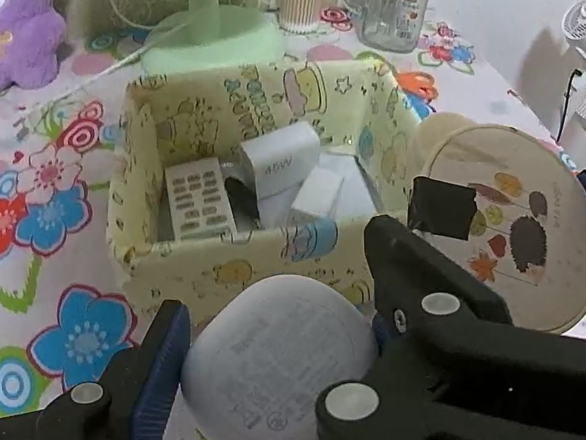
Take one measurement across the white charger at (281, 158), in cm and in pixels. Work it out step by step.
Actual size ≈ 5.8 cm
Edge pixels: (247, 172), (319, 145)
Apparent size = √((319 − 247)² + (172 − 145)²) = 77 px
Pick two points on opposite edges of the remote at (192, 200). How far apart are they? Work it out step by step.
Actual size ≈ 4.4 cm
Edge pixels: (168, 204), (227, 195)
Apparent size = √((227 − 168)² + (204 − 195)²) = 60 px
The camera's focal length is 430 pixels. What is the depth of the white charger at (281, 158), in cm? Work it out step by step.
Depth = focal length × actual size / apparent size = 430 × 5.8 / 77 = 32.4 cm
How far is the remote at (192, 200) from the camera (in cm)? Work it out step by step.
Depth = focal length × actual size / apparent size = 430 × 4.4 / 60 = 31.5 cm
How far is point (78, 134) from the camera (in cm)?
39.9
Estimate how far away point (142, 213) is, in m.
0.255
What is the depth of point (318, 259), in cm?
22.3
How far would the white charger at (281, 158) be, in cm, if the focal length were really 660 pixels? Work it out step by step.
Depth = focal length × actual size / apparent size = 660 × 5.8 / 77 = 49.7 cm
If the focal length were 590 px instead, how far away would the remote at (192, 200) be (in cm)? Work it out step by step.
Depth = focal length × actual size / apparent size = 590 × 4.4 / 60 = 43.3 cm
